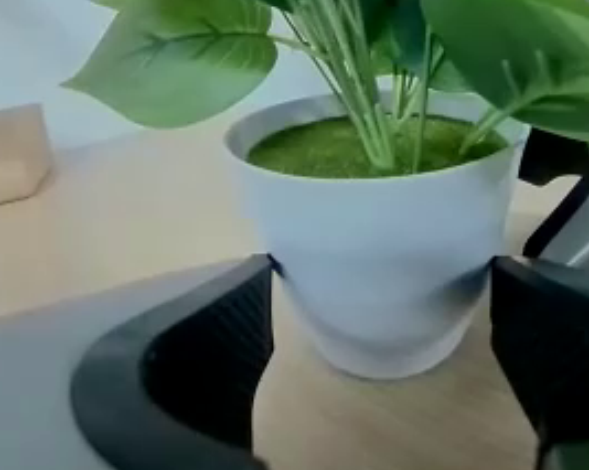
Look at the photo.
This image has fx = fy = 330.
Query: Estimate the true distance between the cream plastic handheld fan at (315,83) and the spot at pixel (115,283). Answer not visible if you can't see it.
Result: not visible
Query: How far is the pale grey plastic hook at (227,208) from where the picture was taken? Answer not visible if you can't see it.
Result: not visible
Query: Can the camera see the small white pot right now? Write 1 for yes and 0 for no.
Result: 1
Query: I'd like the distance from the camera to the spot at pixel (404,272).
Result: Around 7.7 cm
